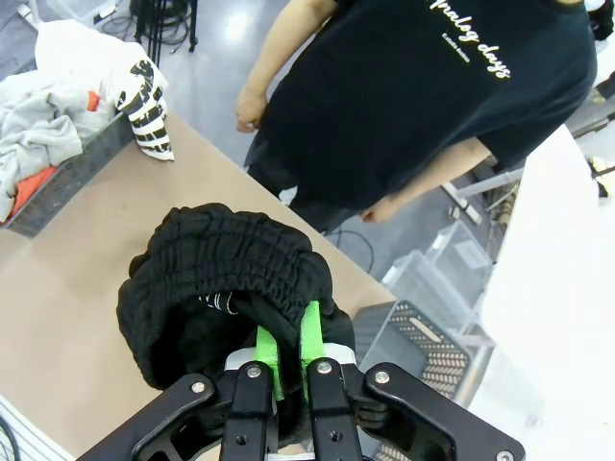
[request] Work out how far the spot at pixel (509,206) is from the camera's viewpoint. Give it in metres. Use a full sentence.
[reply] The estimated depth of the spot at pixel (509,206) from the camera is 2.23 m.
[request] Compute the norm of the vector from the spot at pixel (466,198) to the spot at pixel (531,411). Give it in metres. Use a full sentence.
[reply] The Euclidean distance from the spot at pixel (466,198) to the spot at pixel (531,411) measures 1.38 m.
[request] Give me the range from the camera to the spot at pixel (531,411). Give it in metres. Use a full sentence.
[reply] The spot at pixel (531,411) appears at a camera distance of 1.37 m.
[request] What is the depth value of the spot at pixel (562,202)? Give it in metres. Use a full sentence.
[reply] Measured from the camera, the spot at pixel (562,202) is 1.10 m away.
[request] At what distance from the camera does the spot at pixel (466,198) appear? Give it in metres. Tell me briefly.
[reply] The spot at pixel (466,198) sits 2.13 m from the camera.
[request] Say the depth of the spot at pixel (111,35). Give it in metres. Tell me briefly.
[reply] The depth of the spot at pixel (111,35) is 1.40 m.
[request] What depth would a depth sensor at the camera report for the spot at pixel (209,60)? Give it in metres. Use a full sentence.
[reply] Looking through the camera, the spot at pixel (209,60) is about 1.60 m away.
